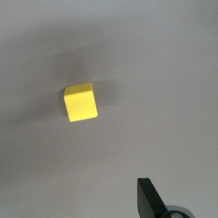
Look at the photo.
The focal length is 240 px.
**Check whether the yellow block at <81, 102> measures more than 100 millimetres from side to side. Reply YES or NO.**
NO.

**If I'm looking through this camera, how far away is the yellow block at <81, 102>? [mm]**
About 406 millimetres.

